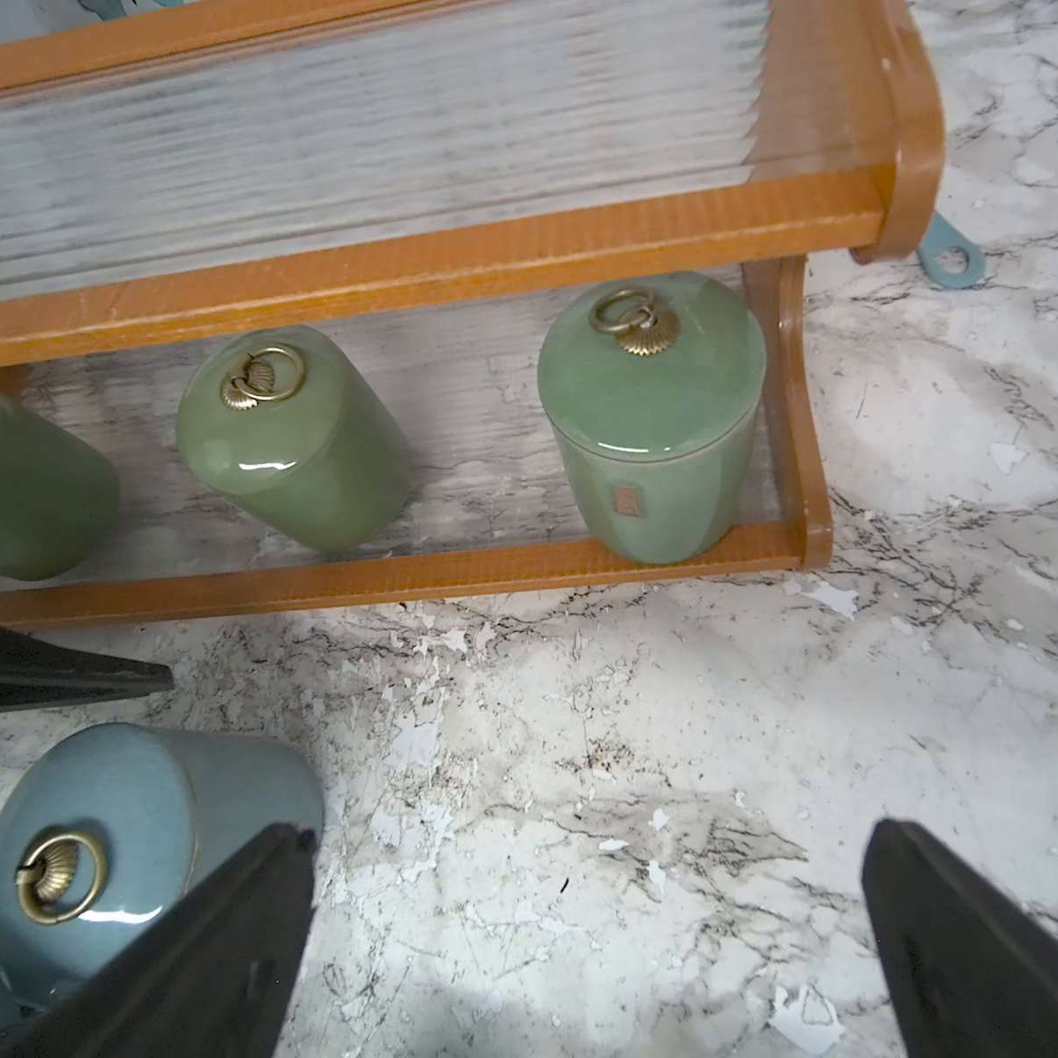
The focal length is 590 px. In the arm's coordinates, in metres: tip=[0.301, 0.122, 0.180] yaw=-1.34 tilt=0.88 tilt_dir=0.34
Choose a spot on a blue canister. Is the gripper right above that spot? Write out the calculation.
Blue canister: at (137, 806)
Spot straight below the gripper: (627, 824)
Gap right in the picture ≈ -0.154 m
Gap up in the picture ≈ 0.005 m
Picture right, in the arm's axes = (cos(yaw), sin(yaw)) = (cos(-1.34), sin(-1.34)) = (0.229, -0.973)
Picture up, in the arm's axes = (-sin(yaw), cos(yaw)) = (0.973, 0.229)
Move = gap right * picture right + gap up * picture up = -0.154 * (0.229, -0.973) + 0.005 * (0.973, 0.229) = (-0.030, 0.151) m
New position = tip + move = (0.301, 0.122) + (-0.030, 0.151) = (0.271, 0.273) m
Length of the move = sqrt((-0.030)^2 + 0.151^2) = 0.154 m
Lined up (within 0.02 m)? 0.154 >= 0.02, so no
